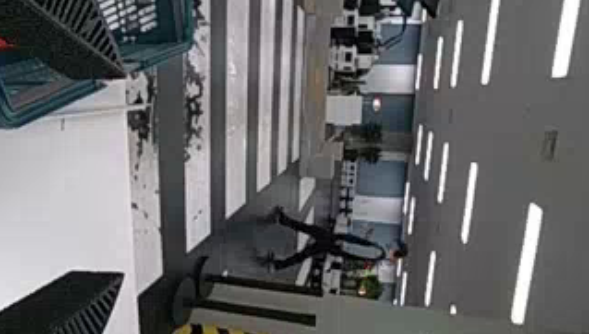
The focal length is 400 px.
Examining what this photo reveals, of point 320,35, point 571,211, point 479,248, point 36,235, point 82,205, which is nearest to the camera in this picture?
point 36,235

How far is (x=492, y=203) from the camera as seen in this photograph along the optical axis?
5.26 metres

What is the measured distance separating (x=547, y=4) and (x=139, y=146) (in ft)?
13.65

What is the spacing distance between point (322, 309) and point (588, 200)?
209.6 centimetres

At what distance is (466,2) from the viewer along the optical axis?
25.468 feet

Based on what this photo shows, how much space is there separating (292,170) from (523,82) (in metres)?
3.17

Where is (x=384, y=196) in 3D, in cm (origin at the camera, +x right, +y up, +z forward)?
(277.0, -92.5, 1266.6)

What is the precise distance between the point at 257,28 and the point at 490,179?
362.2 centimetres

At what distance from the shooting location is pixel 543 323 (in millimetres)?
3513

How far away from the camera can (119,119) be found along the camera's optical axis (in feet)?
1.97

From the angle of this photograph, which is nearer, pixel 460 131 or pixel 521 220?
pixel 521 220

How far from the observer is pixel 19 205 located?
42.6 centimetres

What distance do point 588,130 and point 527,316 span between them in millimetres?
1823

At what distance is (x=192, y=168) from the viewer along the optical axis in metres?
2.62

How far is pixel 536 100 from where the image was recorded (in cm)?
414.7

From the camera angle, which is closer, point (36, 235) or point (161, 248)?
point (36, 235)

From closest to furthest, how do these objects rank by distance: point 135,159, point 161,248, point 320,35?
point 135,159 → point 161,248 → point 320,35

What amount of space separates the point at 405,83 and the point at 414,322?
400.45 inches

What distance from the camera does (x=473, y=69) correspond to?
6.85 meters

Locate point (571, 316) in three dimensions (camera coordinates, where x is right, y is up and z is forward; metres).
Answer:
(2.062, -1.123, 3.113)

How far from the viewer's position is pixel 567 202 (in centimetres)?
335.0

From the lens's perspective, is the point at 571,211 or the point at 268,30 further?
the point at 268,30

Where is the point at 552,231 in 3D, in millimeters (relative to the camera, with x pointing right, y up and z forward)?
(2176, -550, 3527)
